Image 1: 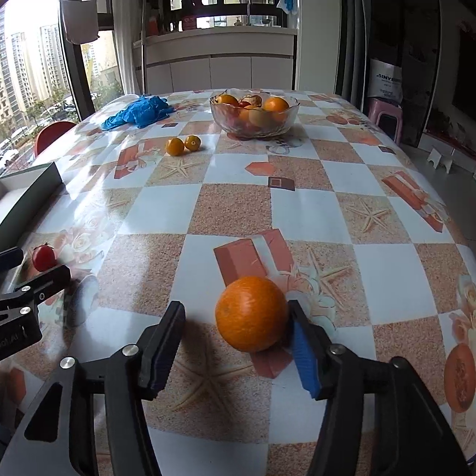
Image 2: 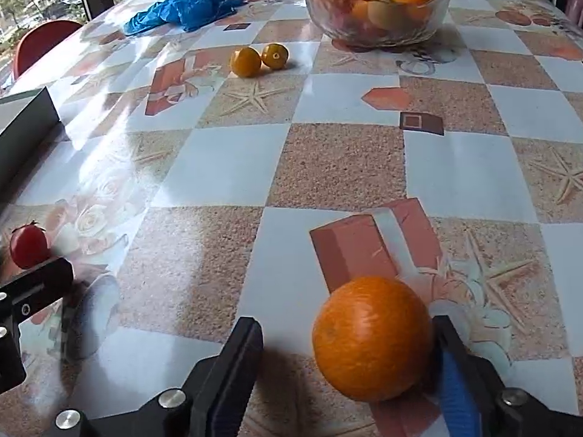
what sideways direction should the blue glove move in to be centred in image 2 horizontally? right
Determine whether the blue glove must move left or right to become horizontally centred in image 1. right
